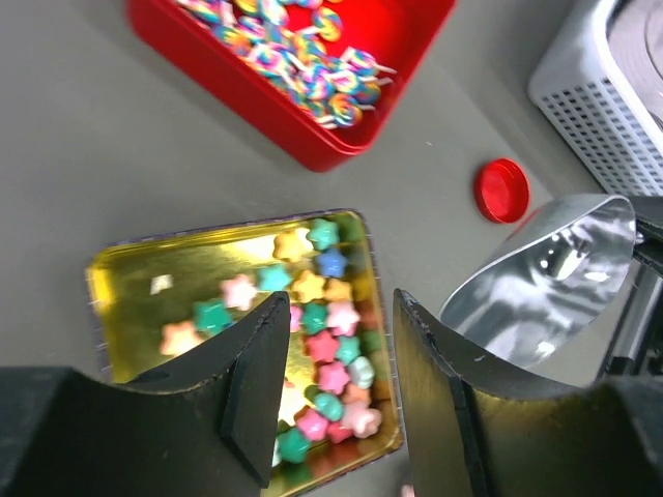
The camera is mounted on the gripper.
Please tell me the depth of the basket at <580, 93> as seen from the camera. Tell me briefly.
Estimated at 37.7 cm.

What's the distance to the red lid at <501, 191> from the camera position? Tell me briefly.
Roughly 40.6 cm from the viewpoint.

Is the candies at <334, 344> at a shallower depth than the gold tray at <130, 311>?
No.

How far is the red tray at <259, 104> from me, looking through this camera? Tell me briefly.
Estimated at 27.0 cm.

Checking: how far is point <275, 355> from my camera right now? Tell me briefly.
The camera is 12.1 cm from point <275, 355>.

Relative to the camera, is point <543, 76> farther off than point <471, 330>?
Yes.

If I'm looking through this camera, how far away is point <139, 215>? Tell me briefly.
I'd estimate 26.6 cm.

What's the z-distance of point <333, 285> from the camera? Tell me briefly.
30.5 cm, roughly.

